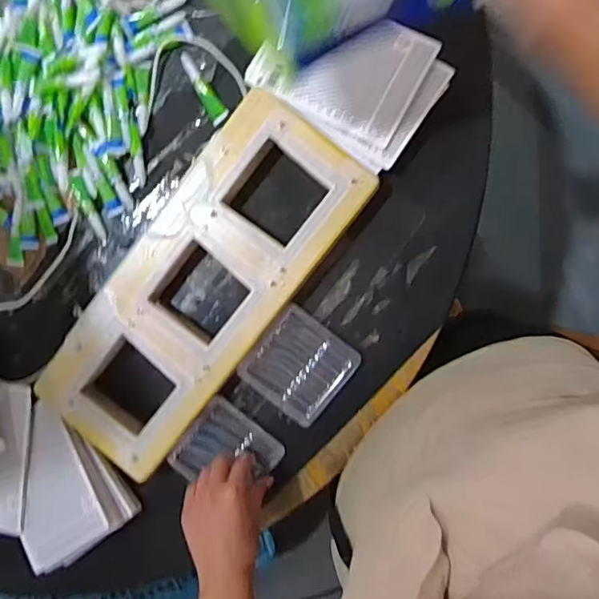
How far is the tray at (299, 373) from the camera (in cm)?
58.5
